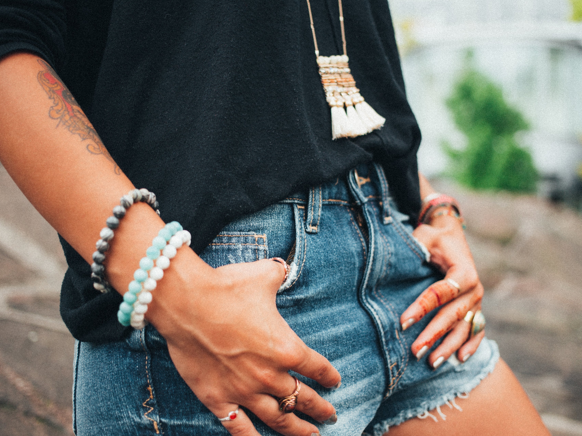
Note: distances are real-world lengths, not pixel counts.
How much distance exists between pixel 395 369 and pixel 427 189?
25.8 inches

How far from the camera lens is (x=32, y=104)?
2.31ft

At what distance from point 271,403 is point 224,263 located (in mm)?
250

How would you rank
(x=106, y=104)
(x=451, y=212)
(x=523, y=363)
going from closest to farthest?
(x=106, y=104), (x=451, y=212), (x=523, y=363)

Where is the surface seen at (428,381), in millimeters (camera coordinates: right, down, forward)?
(346, 412, 1080)

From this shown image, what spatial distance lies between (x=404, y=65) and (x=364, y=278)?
1260 cm

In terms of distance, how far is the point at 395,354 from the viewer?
947 mm

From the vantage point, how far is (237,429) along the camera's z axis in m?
0.72

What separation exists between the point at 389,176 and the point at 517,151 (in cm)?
958

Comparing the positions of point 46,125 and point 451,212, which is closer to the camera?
point 46,125

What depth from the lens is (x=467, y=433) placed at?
107 centimetres

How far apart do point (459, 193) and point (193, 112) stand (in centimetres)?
719

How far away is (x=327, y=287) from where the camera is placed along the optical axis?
86 cm

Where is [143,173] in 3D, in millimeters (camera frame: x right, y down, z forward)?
(-271, -82, 819)

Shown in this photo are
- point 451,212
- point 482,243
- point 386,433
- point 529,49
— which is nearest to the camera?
point 386,433

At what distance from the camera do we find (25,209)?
335 centimetres

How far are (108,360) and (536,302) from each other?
4.63m

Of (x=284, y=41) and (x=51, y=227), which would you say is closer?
(x=284, y=41)

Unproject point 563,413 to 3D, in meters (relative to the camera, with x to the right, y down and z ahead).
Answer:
(1.74, 1.25, 2.70)

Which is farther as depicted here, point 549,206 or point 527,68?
point 527,68

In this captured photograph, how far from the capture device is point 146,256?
68 cm

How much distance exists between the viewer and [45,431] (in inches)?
73.2

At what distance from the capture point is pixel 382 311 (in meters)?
0.95
